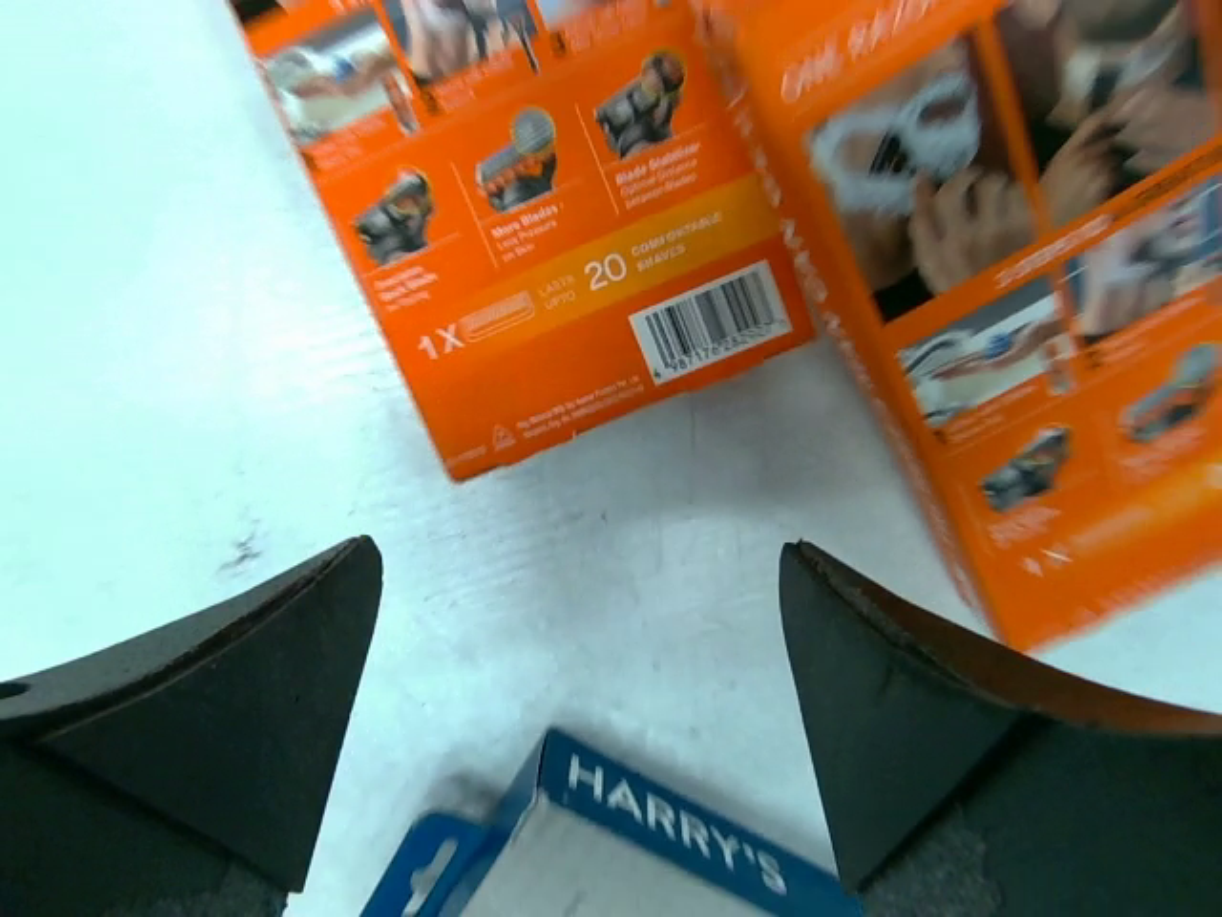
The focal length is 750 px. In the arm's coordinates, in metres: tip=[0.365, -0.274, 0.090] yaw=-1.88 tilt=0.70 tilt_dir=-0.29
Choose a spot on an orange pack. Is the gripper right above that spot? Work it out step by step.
Orange pack: pixel (541, 191)
Where the gripper would land: (597, 483)
Gap right in the image ≈ -0.011 m
Gap up in the image ≈ 0.075 m
Image right, in the arm's axes = (cos(yaw), sin(yaw)) = (cos(-1.88), sin(-1.88)) = (-0.304, -0.953)
Image up, in the arm's axes = (-sin(yaw), cos(yaw)) = (0.953, -0.304)
Move = gap right · image right + gap up · image up = -0.011 · (-0.304, -0.953) + 0.075 · (0.953, -0.304) = (0.075, -0.012) m
Target = tip + move = (0.365, -0.274) + (0.075, -0.012) = (0.440, -0.286) m
Distance to move = √(0.075² + (-0.012)²) = 0.076 m
Lined up (within 0.02 m)? 0.076 ≥ 0.02, so no
